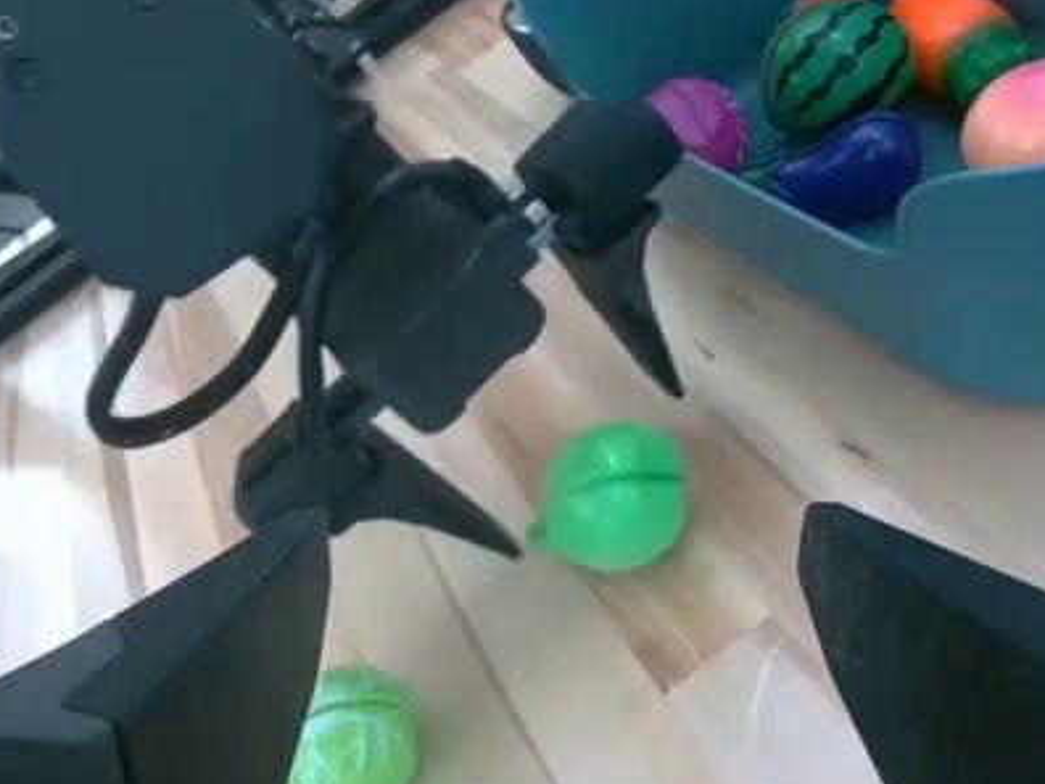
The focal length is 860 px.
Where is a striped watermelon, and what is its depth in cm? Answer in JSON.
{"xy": [837, 56], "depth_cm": 34.4}
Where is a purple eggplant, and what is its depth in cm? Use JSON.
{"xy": [843, 178], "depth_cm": 33.9}
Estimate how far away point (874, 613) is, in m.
0.09
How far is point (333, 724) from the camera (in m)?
0.27
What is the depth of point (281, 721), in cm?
8.8
